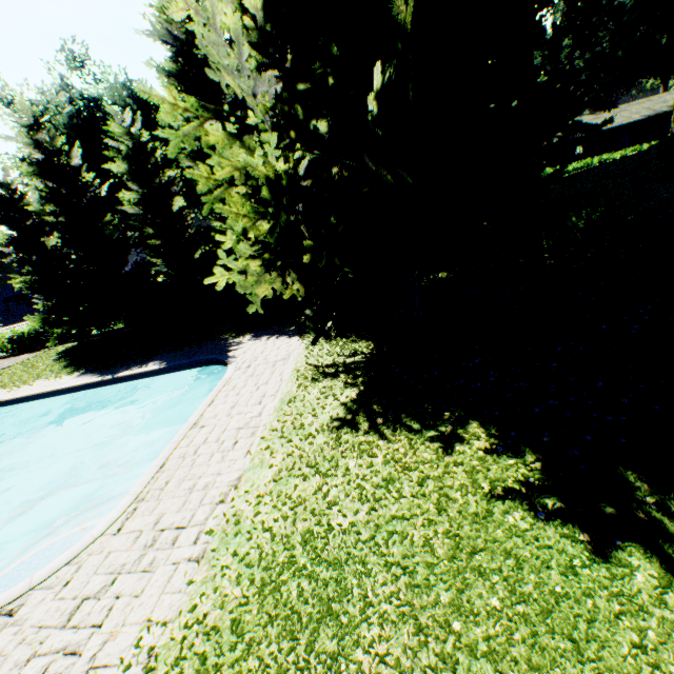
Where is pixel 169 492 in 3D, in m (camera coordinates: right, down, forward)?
(-3.50, 3.24, 7.03)

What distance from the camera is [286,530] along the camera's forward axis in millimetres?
5438

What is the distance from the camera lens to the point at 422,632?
12.1 ft

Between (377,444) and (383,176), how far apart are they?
5.04 metres

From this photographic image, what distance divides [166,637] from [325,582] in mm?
2180

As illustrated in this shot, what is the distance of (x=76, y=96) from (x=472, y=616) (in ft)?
156

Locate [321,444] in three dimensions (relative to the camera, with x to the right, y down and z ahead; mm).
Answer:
(-323, 2286, 7137)

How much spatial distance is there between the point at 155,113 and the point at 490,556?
47.7 metres

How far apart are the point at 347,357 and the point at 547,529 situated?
7.05 m

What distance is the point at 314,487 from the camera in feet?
20.1

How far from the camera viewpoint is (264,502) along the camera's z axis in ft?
19.8

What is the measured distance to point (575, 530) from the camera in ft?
14.1

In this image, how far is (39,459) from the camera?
50.4 feet

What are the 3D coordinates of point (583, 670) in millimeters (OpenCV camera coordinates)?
(2317, 3128, 3162)

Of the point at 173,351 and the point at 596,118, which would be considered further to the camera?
the point at 596,118

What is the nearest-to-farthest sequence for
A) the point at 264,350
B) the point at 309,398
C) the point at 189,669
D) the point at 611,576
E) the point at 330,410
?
1. the point at 611,576
2. the point at 189,669
3. the point at 330,410
4. the point at 309,398
5. the point at 264,350

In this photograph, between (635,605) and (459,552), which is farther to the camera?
(459,552)

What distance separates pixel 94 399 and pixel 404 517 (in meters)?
16.6

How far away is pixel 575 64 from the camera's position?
33.4 m

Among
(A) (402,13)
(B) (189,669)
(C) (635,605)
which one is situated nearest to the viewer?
(C) (635,605)

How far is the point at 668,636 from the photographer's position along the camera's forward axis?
3.18m

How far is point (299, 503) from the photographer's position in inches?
229

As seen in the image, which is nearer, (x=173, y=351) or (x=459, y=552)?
(x=459, y=552)
